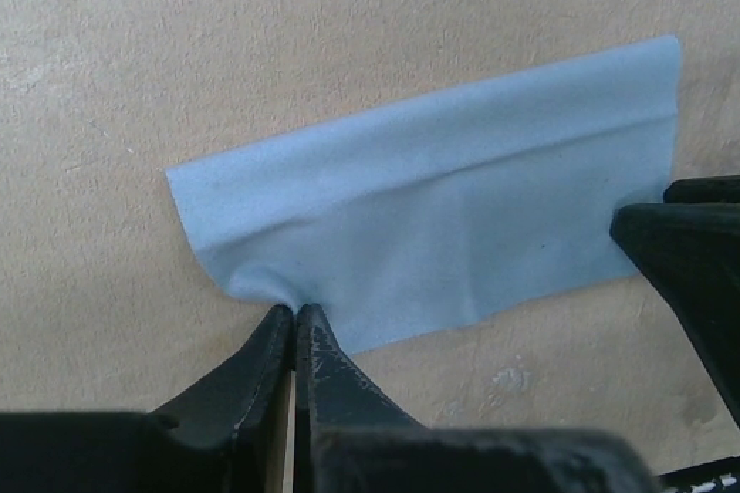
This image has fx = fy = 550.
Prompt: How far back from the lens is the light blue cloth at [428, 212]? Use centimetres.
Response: 15.0 cm

